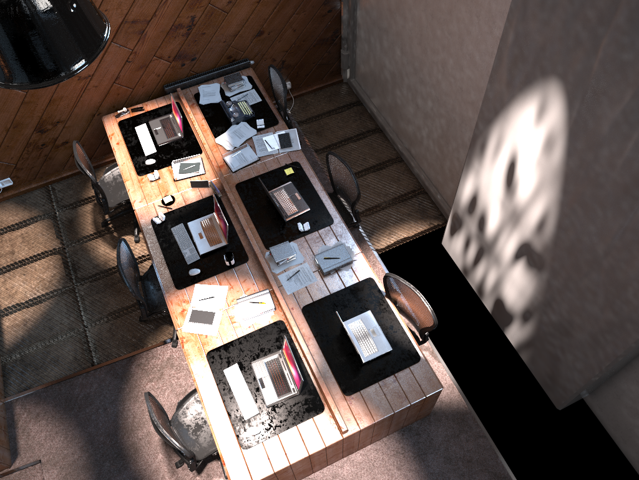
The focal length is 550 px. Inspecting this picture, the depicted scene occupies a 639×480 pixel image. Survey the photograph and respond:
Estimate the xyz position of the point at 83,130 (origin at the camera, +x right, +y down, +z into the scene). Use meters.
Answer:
(-2.62, -1.21, 6.13)

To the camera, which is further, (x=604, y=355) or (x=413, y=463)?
(x=413, y=463)

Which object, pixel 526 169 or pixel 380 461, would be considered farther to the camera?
pixel 380 461

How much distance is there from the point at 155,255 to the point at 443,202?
9.97 ft

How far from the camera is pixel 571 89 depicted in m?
3.18

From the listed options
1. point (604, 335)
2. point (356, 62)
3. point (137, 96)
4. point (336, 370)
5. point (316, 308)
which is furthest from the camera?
point (356, 62)

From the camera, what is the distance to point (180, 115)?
18.2 ft

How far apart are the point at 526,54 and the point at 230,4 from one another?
3.43 metres

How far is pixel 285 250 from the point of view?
487cm

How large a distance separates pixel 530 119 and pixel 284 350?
8.03 feet

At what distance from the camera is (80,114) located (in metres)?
5.96

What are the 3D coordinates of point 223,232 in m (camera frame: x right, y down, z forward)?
(-0.87, -0.07, 5.02)

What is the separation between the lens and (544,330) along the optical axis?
14.7ft

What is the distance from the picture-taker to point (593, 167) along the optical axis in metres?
3.26

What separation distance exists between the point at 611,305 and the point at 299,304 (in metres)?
2.34

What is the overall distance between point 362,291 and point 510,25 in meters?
2.34

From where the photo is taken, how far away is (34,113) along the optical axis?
5.71 metres

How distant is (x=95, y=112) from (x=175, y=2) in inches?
59.4

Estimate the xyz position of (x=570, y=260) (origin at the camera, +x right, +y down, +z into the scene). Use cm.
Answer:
(172, 14, 380)

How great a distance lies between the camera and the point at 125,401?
5.03 metres

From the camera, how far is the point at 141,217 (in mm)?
5229

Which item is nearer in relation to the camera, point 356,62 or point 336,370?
point 336,370

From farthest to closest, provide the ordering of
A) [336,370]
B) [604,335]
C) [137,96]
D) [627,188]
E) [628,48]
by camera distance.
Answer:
[137,96]
[336,370]
[604,335]
[627,188]
[628,48]
